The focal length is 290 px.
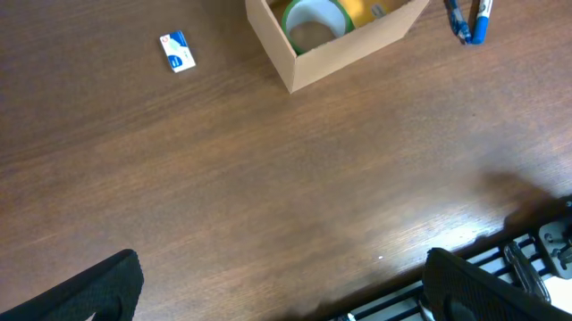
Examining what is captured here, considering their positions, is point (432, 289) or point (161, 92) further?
point (161, 92)

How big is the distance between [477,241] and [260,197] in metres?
0.30

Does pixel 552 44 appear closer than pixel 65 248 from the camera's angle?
No

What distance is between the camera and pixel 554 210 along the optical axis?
396mm

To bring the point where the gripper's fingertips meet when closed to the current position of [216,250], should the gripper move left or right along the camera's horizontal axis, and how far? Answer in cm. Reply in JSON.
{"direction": "left", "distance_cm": 8.9}

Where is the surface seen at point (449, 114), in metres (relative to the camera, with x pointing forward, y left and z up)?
(0.412, -0.232, 0.067)

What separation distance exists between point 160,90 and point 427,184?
1.288 ft

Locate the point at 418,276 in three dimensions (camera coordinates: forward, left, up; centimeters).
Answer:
(37.7, -17.3, -15.2)

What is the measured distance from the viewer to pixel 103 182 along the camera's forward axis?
38.3 centimetres

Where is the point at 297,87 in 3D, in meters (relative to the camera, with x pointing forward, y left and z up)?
(0.404, -0.015, 0.102)

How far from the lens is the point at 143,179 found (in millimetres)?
385

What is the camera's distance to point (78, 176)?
38.3cm

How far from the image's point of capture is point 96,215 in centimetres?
37.7

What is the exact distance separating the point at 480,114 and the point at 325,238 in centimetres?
28.5

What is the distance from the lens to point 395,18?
33.7 centimetres

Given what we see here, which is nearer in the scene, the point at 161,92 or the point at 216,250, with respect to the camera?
the point at 216,250

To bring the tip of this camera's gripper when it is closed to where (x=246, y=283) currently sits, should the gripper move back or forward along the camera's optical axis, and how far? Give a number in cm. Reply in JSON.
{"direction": "forward", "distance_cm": 27.5}

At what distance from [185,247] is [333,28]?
0.36m

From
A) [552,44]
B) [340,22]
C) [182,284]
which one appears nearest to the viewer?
[182,284]

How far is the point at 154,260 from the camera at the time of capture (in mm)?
371

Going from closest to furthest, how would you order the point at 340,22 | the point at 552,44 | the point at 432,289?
the point at 432,289, the point at 340,22, the point at 552,44

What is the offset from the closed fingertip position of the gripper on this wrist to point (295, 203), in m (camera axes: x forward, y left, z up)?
(0.292, -0.013, -0.023)

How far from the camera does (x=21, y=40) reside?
1.346ft

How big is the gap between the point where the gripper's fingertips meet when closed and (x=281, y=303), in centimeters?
31.0

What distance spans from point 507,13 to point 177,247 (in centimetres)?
59.0

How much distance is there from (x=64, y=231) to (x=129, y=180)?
10.3 centimetres

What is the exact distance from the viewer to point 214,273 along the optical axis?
371 mm
